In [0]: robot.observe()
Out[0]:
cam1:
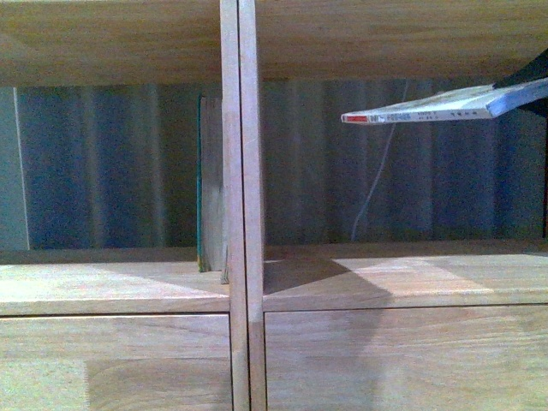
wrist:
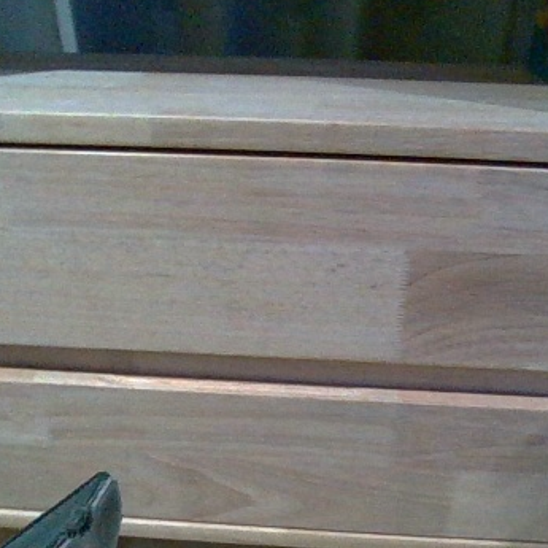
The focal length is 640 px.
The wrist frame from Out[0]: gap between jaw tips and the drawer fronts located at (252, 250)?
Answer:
30.2 cm.
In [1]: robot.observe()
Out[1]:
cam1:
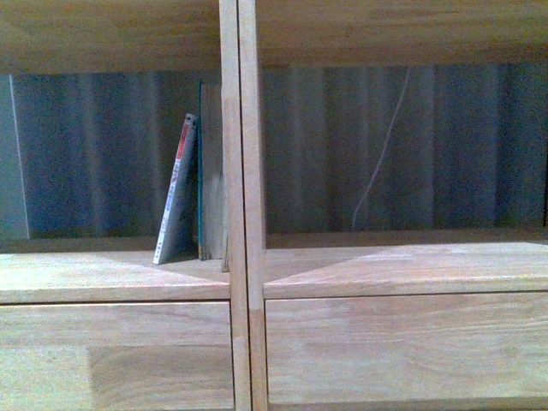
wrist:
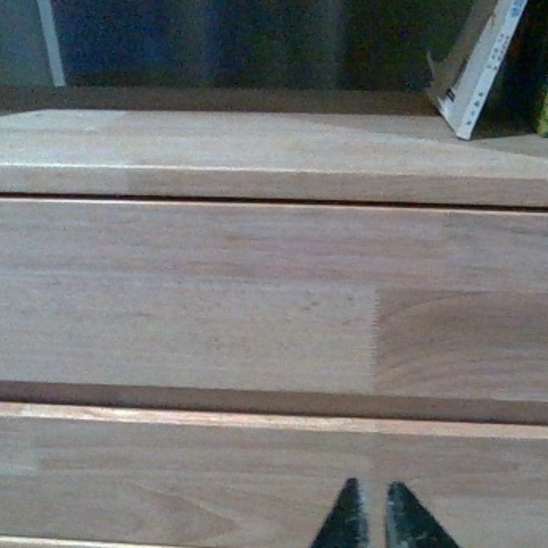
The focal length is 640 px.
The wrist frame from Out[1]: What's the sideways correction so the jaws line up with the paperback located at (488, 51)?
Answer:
10.5 cm to the right.
